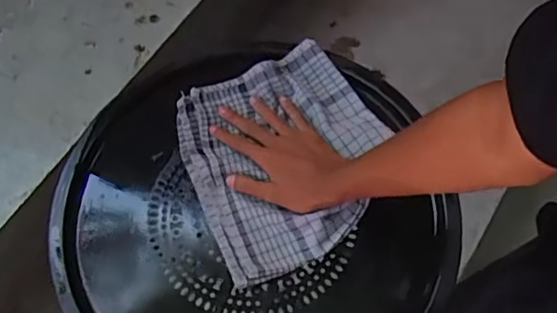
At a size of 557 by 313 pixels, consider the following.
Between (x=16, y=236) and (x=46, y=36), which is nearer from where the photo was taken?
(x=46, y=36)

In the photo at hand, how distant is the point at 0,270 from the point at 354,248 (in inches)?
33.11

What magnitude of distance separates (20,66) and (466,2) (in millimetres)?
1005

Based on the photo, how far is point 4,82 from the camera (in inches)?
39.20

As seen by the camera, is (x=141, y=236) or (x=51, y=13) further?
(x=51, y=13)

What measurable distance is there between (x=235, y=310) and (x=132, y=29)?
0.615 m

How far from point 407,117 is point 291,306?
26.5cm

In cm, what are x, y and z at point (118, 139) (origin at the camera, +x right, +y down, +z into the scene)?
(-19.1, -2.1, 67.5)

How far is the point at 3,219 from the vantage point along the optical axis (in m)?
0.895

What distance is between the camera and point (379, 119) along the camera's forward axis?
2.204 ft

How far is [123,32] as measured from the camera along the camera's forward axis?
1015 millimetres

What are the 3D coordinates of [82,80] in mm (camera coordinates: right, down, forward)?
(-341, -132, 981)

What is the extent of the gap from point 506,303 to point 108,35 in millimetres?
811

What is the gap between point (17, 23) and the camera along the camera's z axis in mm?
1052

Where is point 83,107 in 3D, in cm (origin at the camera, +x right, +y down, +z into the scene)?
(-32.9, -8.2, 95.0)

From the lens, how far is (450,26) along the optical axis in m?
1.365

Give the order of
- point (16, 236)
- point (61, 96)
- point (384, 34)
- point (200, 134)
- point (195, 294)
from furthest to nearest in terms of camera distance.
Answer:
point (384, 34), point (16, 236), point (61, 96), point (200, 134), point (195, 294)

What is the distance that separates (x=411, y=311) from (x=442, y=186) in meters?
0.198

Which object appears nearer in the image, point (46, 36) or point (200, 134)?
point (200, 134)

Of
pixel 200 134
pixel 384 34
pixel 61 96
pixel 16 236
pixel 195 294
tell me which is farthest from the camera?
pixel 384 34

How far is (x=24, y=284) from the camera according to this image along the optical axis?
3.782 feet

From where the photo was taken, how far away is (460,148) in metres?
0.402

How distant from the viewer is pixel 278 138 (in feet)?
2.177
